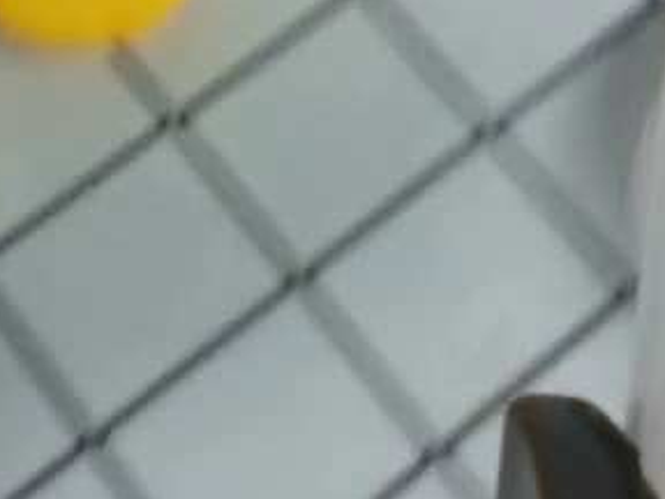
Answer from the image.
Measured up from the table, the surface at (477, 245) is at 0.000 metres.
